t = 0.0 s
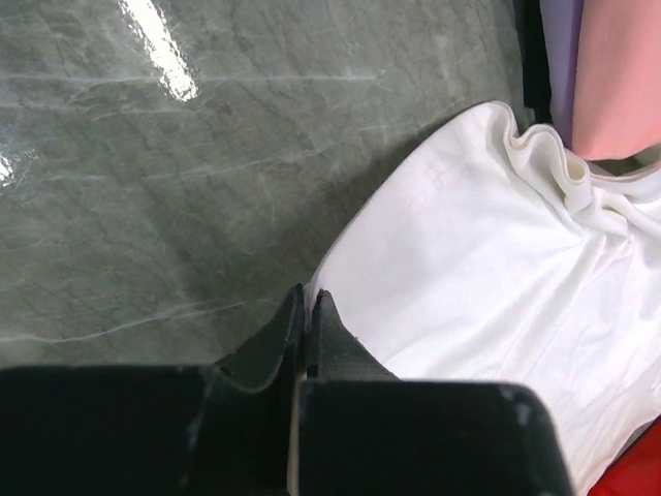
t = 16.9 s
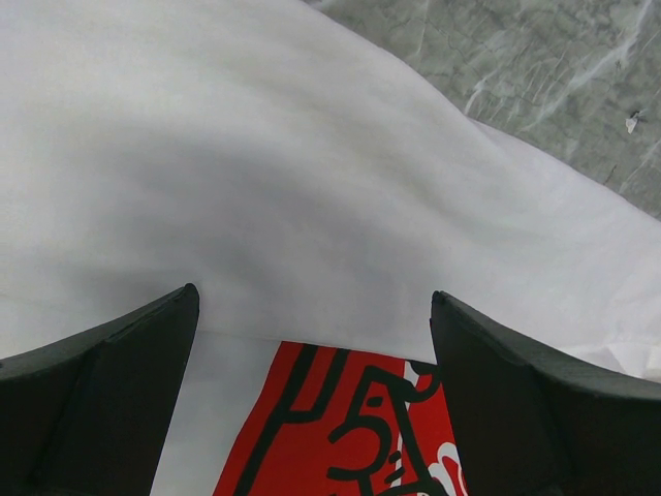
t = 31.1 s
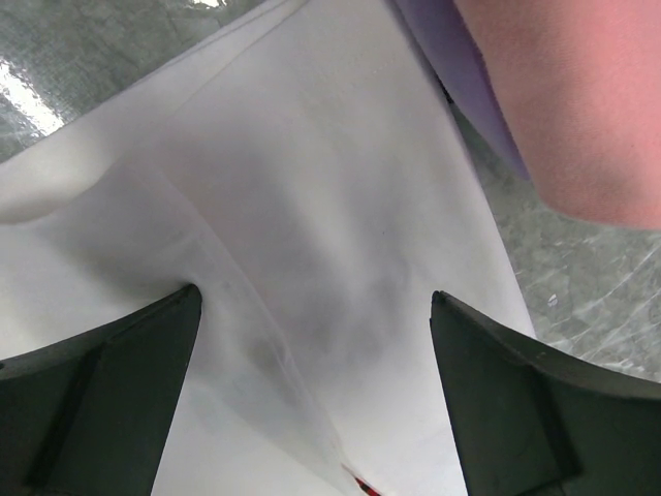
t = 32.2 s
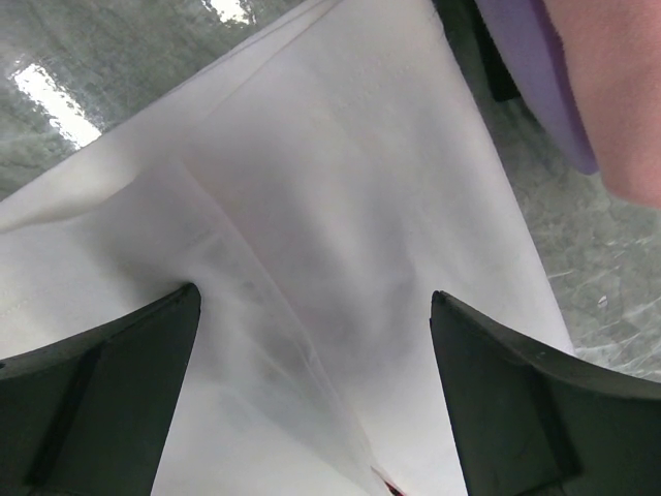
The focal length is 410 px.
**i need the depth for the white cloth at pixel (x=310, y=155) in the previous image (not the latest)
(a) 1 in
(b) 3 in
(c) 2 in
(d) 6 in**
(d) 6 in

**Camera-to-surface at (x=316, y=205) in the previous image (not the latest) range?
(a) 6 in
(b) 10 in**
(a) 6 in

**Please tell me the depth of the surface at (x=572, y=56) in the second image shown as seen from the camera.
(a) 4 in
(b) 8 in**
(b) 8 in

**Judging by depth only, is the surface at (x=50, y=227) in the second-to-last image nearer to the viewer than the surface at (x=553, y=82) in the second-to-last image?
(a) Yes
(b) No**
(b) No

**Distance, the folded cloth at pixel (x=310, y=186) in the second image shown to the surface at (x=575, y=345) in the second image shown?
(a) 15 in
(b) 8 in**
(b) 8 in

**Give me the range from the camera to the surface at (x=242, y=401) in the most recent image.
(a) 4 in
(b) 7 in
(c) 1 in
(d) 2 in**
(b) 7 in

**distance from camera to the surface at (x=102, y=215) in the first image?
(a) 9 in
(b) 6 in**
(b) 6 in

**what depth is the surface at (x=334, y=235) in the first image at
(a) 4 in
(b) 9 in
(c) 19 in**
(b) 9 in

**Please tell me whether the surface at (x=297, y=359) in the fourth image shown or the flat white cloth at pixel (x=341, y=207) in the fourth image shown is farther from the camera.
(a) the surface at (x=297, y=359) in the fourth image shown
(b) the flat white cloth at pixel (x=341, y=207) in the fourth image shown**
(a) the surface at (x=297, y=359) in the fourth image shown

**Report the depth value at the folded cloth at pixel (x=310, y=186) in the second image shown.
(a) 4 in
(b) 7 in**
(b) 7 in

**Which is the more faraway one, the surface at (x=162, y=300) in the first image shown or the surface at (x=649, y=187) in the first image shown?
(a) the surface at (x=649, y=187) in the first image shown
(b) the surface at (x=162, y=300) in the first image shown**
(a) the surface at (x=649, y=187) in the first image shown

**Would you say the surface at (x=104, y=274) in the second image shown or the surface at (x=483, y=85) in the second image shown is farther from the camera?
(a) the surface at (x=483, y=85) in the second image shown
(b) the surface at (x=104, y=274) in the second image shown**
(a) the surface at (x=483, y=85) in the second image shown

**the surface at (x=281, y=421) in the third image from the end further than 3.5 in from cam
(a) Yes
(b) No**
(a) Yes

